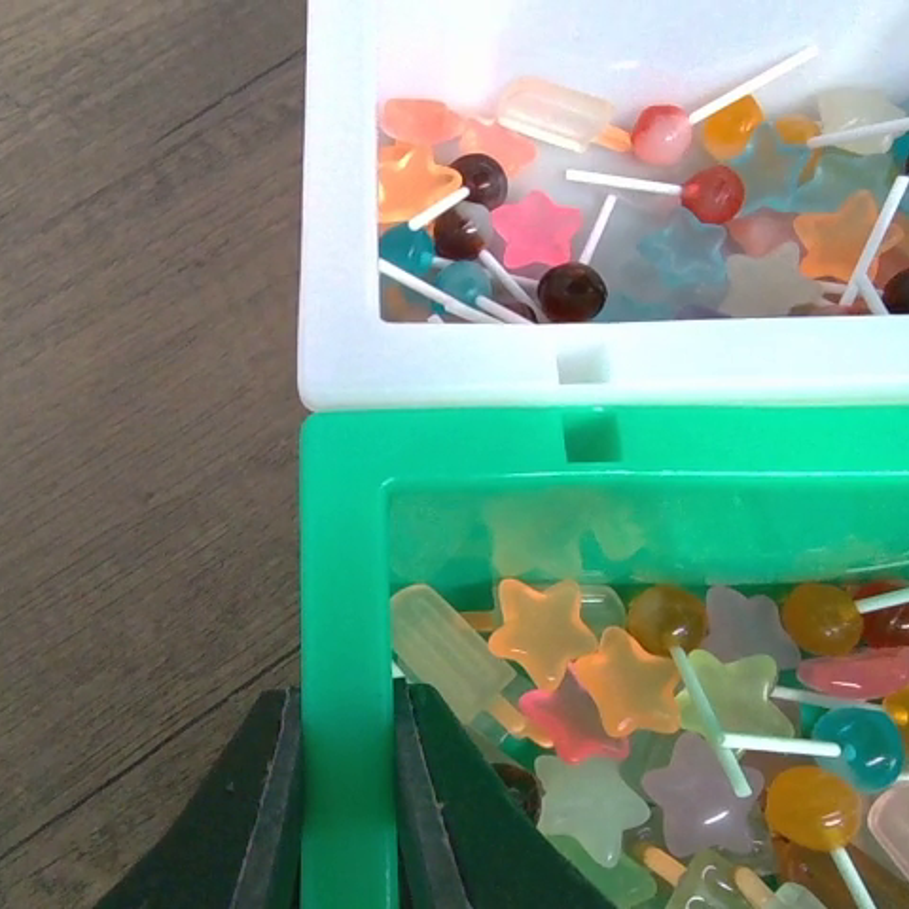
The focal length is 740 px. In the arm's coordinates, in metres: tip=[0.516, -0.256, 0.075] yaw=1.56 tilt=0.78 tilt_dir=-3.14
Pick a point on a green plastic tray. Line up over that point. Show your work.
Green plastic tray: at (453, 500)
Going straight down, the gripper lands at: (349, 731)
Gap right in the picture ≈ 0.014 m
Gap up in the picture ≈ 0.027 m
Picture right, in the arm's axes = (cos(yaw), sin(yaw)) = (cos(1.56), sin(1.56)) = (0.011, 1.000)
Picture up, in the arm's axes = (-sin(yaw), cos(yaw)) = (-1.000, 0.011)
Move = gap right · picture right + gap up · picture up = 0.014 · (0.011, 1.000) + 0.027 · (-1.000, 0.011) = (-0.027, 0.014) m
Target = tip + move = (0.516, -0.256) + (-0.027, 0.014) = (0.489, -0.242) m
Length of the move = √((-0.027)² + 0.014²) = 0.030 m
Lined up to begin with (within 0.02 m)? 0.030 ≥ 0.02, so no
